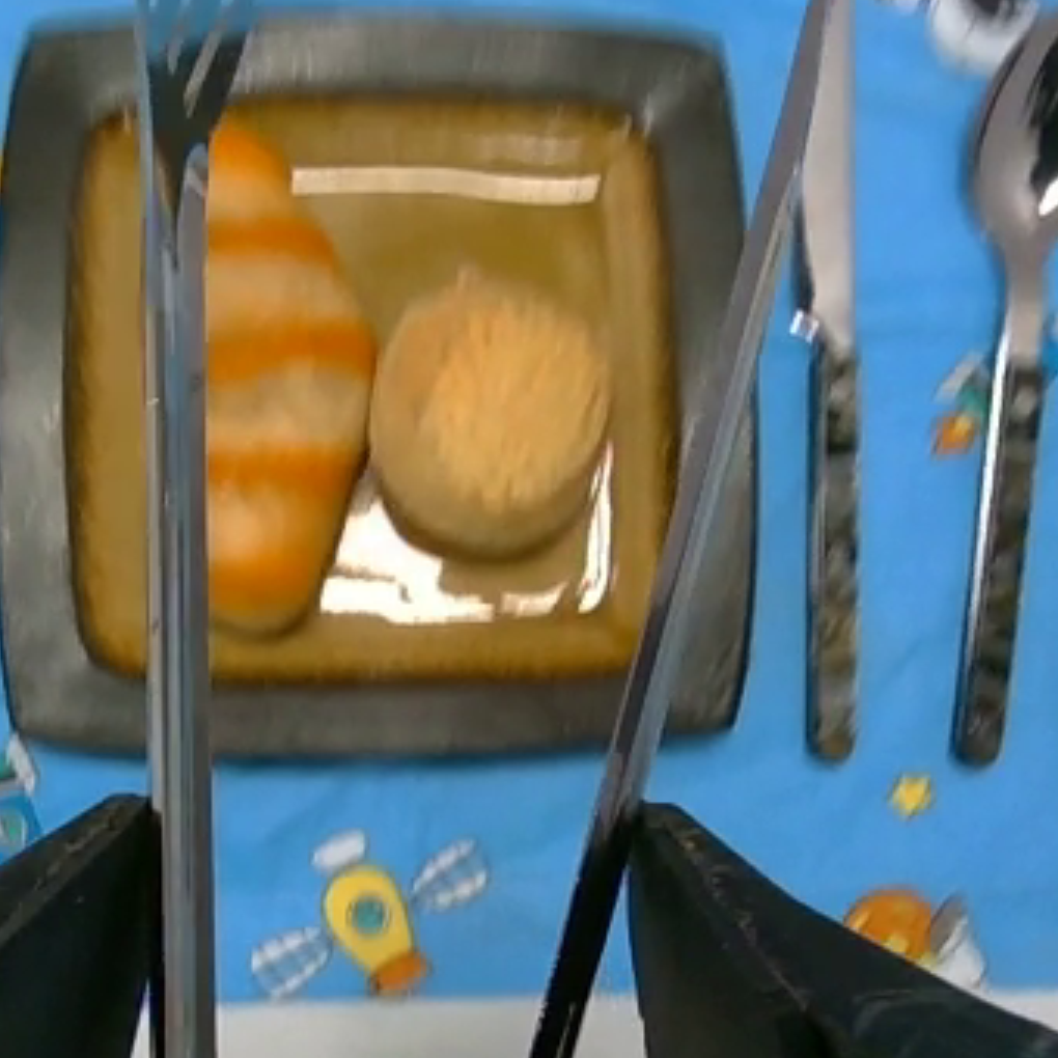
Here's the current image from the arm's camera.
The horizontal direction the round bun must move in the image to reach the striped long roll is left.
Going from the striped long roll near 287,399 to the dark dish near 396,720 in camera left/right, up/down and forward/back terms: 2.7 cm to the right, 8.0 cm down and 2.0 cm forward.
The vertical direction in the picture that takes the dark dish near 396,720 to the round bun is up.
